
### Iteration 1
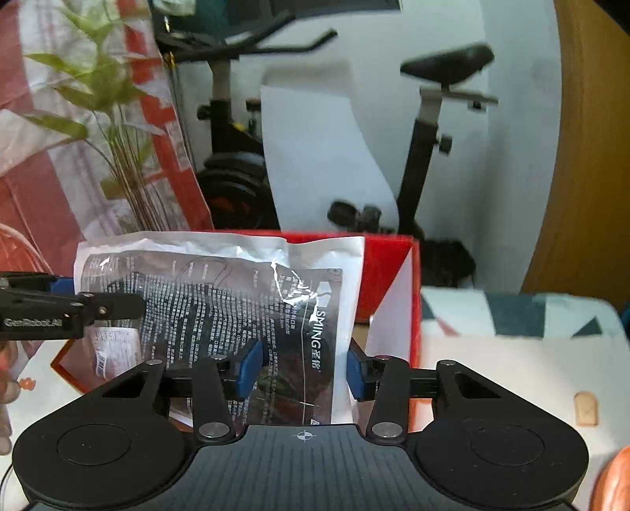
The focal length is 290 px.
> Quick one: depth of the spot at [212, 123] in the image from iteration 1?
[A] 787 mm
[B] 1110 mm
A
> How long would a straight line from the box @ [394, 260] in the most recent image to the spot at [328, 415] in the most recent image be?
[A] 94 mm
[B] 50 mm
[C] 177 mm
C

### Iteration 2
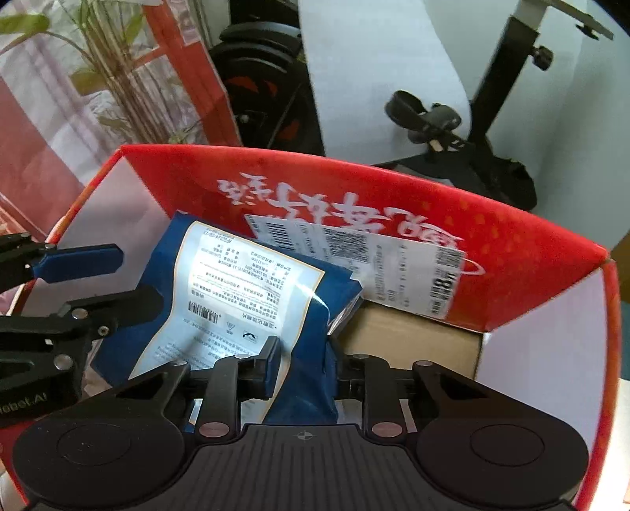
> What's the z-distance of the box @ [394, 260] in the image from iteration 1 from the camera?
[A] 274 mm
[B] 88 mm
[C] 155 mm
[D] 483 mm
A
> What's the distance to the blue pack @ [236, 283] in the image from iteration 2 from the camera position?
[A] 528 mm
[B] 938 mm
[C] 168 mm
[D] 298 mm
C

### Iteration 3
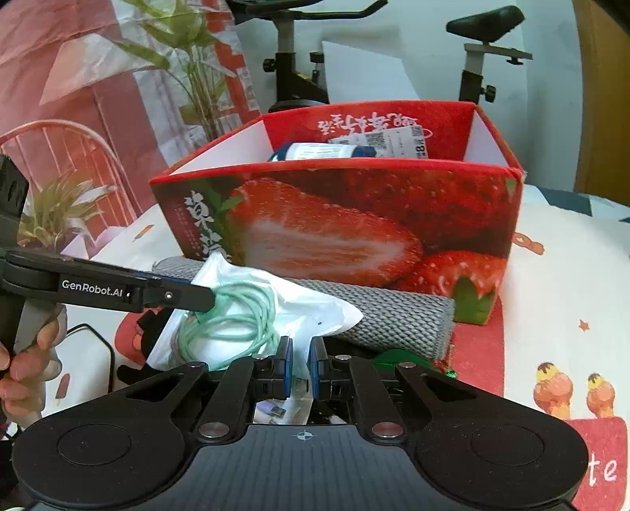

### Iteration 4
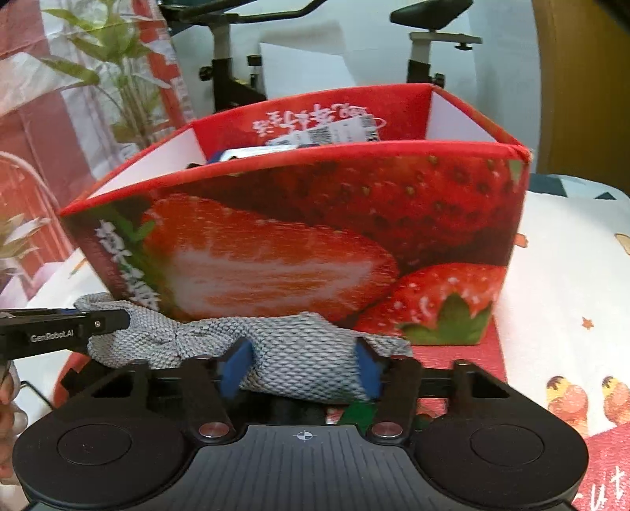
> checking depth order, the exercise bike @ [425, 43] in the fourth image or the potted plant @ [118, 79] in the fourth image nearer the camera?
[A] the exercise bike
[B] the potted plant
B

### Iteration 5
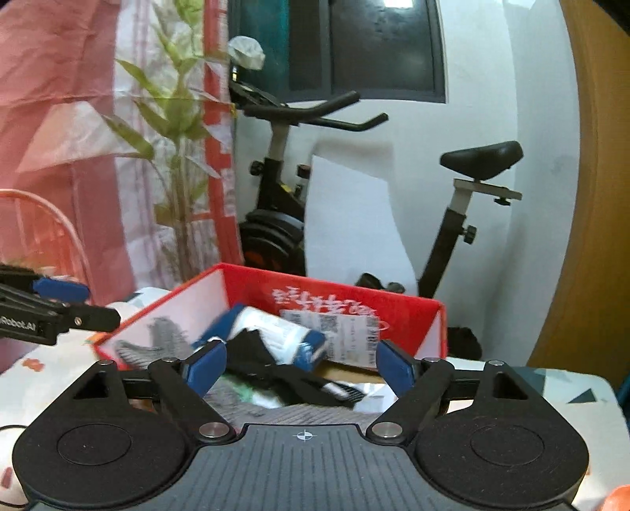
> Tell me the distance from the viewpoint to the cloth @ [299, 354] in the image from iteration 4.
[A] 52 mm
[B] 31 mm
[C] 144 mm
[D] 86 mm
C
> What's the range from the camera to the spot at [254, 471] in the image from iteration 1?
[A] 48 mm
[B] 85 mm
A
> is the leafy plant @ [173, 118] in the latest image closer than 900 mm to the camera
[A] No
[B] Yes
B
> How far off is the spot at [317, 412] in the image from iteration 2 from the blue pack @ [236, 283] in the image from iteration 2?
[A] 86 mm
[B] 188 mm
A
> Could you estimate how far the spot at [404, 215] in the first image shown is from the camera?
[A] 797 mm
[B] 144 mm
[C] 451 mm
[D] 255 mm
A
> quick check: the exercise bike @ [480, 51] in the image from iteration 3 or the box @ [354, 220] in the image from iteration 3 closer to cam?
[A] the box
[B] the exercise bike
A
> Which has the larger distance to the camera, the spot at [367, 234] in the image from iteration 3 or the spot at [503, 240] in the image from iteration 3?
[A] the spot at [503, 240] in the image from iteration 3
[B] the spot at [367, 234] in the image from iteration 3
B
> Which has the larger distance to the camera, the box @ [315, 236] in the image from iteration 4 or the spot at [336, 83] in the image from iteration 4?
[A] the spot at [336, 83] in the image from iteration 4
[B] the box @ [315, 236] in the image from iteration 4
A
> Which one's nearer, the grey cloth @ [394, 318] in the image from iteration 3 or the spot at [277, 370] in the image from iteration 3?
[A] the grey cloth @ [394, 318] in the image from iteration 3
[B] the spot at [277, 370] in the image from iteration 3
B
